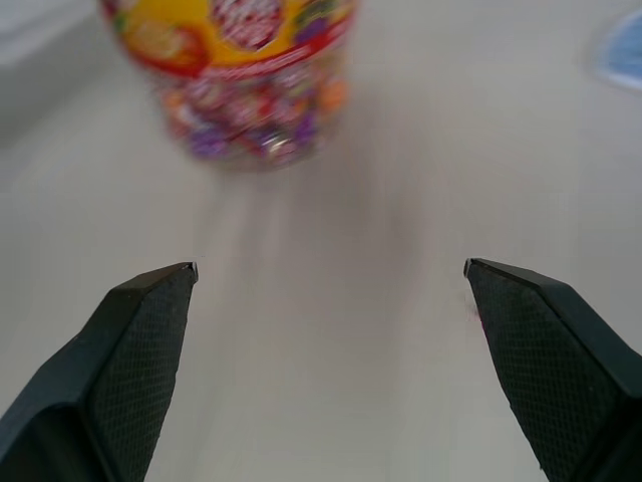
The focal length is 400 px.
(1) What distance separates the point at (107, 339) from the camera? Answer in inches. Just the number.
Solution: 2.5
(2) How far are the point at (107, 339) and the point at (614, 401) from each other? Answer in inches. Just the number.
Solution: 3.1
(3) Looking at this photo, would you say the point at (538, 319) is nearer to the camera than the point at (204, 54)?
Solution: yes
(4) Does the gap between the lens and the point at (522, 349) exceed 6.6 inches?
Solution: no
